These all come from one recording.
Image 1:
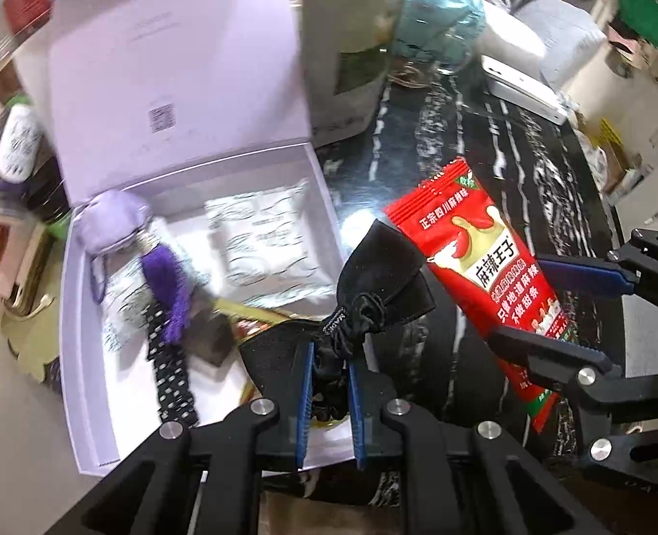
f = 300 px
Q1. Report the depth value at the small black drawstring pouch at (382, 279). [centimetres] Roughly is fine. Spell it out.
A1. Thirteen centimetres.

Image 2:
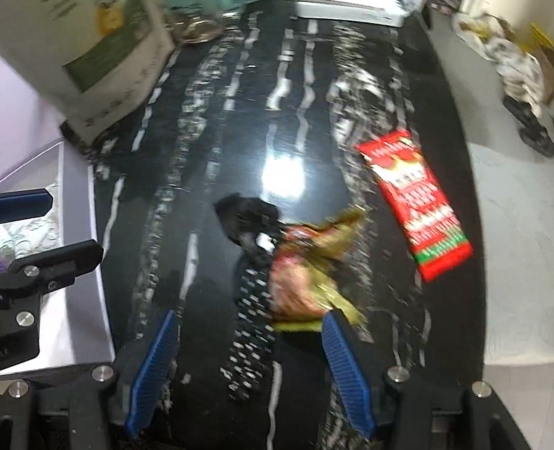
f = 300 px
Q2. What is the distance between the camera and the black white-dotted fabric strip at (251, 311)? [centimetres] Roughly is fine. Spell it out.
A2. Twenty-two centimetres.

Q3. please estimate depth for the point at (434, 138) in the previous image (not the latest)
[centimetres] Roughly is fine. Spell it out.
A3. Thirty-five centimetres.

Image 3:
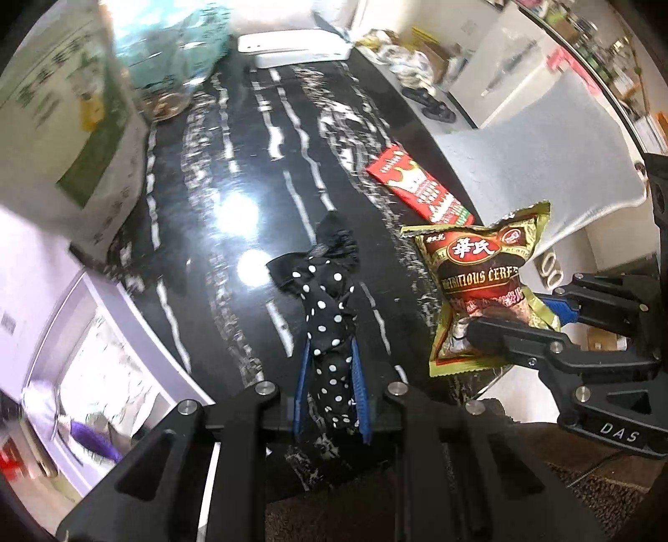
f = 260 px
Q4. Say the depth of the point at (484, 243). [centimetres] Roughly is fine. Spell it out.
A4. Twelve centimetres.

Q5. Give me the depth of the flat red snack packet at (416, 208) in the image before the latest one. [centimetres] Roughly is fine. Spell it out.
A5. Twenty-six centimetres.

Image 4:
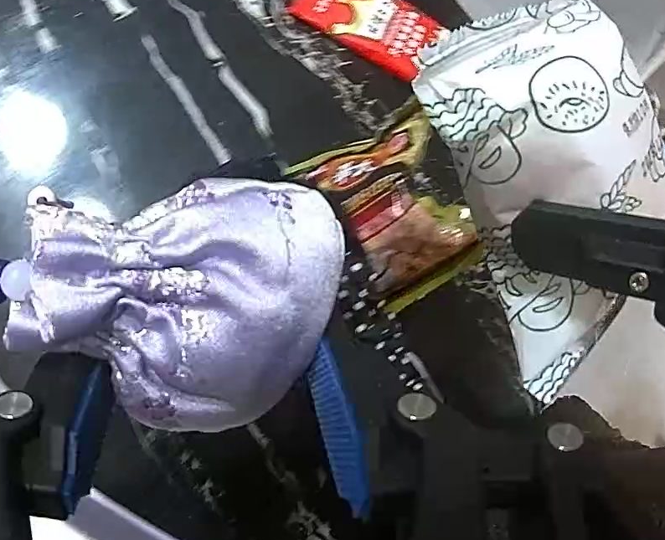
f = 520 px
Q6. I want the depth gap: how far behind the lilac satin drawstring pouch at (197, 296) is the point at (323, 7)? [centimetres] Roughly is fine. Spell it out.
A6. Twenty-one centimetres.

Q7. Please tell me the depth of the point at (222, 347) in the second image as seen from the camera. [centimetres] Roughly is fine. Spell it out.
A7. Twenty-four centimetres.

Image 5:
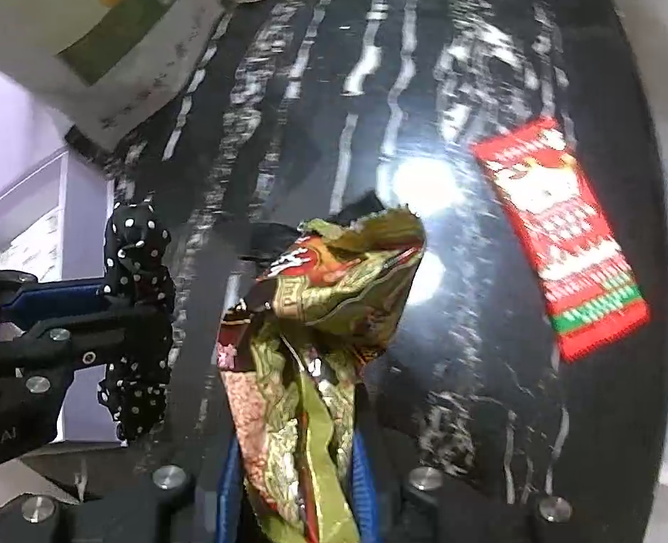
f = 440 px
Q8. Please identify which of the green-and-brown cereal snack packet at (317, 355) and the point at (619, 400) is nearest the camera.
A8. The green-and-brown cereal snack packet at (317, 355).

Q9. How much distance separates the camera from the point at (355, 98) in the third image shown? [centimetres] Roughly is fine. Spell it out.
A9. Twenty-nine centimetres.

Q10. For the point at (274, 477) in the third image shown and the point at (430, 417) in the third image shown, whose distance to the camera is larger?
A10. The point at (274, 477) in the third image shown.

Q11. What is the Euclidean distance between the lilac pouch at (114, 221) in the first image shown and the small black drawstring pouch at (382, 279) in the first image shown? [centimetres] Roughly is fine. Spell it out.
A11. Twenty-one centimetres.

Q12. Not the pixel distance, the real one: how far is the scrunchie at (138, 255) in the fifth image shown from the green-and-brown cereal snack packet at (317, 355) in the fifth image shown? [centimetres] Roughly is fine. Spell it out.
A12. Eight centimetres.

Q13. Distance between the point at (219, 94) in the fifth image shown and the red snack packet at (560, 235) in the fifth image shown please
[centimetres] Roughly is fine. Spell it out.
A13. Twenty-nine centimetres.

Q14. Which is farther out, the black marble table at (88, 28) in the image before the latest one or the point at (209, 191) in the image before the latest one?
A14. The black marble table at (88, 28) in the image before the latest one.

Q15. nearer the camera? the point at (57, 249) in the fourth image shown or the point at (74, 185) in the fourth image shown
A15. The point at (57, 249) in the fourth image shown.

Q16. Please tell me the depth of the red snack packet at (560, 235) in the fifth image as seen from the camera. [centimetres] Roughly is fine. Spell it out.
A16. Twenty-three centimetres.

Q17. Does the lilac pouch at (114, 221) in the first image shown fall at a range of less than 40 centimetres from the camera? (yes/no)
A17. Yes.

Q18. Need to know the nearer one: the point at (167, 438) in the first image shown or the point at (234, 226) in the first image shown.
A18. The point at (167, 438) in the first image shown.

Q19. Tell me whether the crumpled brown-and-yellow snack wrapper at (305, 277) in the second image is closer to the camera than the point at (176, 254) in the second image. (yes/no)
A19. Yes.

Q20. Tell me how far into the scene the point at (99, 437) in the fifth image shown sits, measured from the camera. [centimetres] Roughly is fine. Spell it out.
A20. Twenty-five centimetres.

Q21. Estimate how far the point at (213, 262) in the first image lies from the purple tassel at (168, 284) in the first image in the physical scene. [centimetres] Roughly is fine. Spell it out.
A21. Five centimetres.

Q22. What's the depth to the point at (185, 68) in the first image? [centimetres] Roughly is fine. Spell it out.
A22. Eighteen centimetres.

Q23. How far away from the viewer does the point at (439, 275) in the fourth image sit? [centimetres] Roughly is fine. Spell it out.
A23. Twenty-six centimetres.

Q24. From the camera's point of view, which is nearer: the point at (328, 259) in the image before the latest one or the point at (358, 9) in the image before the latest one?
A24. The point at (328, 259) in the image before the latest one.

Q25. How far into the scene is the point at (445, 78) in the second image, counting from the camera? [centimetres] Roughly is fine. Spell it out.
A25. Thirty-two centimetres.

